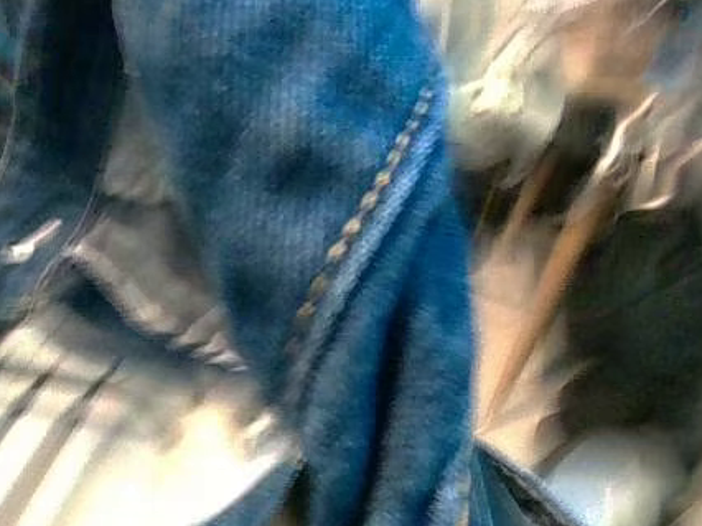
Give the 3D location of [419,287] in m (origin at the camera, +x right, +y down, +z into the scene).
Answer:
(0.007, 0.002, 0.067)

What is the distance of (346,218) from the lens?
0.07m

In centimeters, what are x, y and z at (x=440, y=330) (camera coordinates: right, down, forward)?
(0.9, 0.7, 6.6)

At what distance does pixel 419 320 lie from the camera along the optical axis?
6.6cm

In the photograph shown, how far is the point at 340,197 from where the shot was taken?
0.227ft

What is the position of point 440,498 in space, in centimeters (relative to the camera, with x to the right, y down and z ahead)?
(0.9, 2.3, 6.5)

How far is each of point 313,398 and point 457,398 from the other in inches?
0.57

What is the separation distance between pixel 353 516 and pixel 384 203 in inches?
1.23

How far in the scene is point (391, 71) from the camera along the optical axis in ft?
0.24

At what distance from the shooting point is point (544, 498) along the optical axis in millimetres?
82

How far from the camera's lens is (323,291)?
6.8 centimetres

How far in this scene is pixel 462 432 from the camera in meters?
0.07

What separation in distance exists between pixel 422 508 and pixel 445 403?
11mm

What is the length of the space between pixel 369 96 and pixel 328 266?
0.02m

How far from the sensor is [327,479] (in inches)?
2.63

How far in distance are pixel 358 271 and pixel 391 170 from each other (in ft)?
0.04

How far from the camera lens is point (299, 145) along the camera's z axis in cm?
7.0
